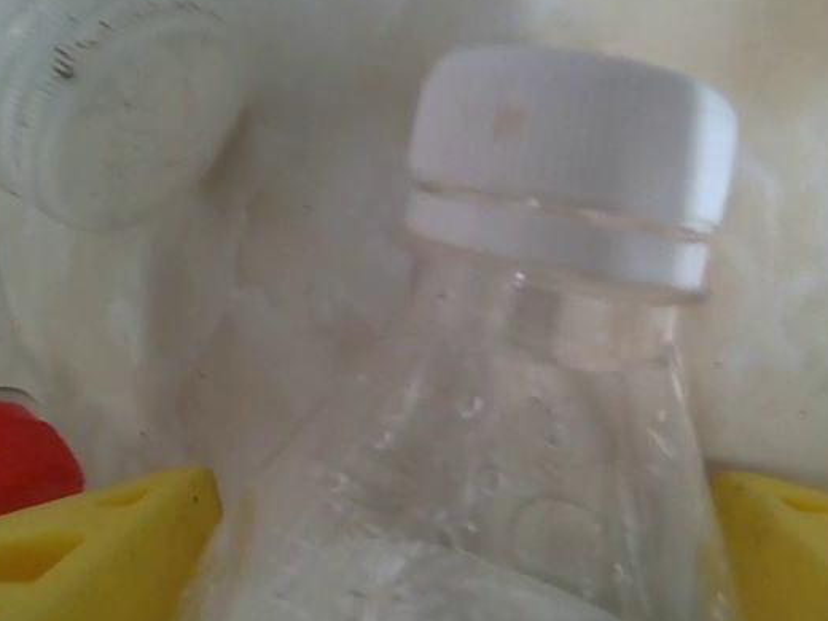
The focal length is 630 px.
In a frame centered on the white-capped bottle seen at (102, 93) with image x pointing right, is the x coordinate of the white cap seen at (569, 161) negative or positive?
positive
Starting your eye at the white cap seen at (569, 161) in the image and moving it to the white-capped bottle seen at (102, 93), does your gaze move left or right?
left
